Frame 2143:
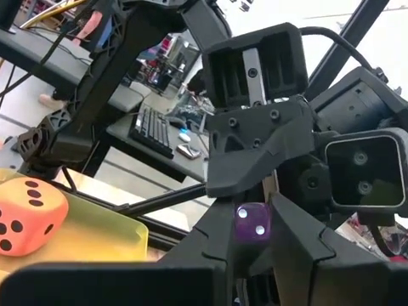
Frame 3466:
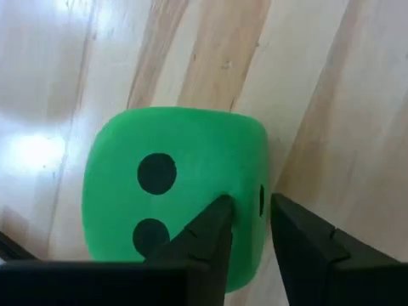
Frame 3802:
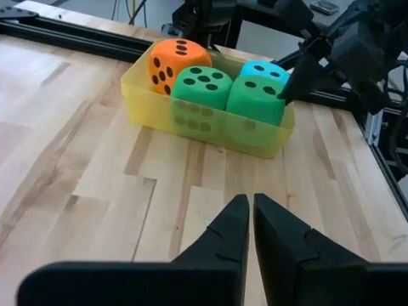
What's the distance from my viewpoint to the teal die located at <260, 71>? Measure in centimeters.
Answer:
44.9 cm
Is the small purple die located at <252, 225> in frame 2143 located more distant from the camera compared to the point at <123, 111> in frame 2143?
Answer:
no
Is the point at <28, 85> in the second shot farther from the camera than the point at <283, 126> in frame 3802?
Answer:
no
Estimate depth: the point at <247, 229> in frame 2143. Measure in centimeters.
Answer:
10.0 cm
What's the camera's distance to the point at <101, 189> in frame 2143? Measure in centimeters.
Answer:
66.7 cm
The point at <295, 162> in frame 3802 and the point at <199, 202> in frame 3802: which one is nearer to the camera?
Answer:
the point at <199, 202> in frame 3802
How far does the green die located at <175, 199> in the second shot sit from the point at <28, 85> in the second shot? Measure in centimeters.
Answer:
24.0 cm
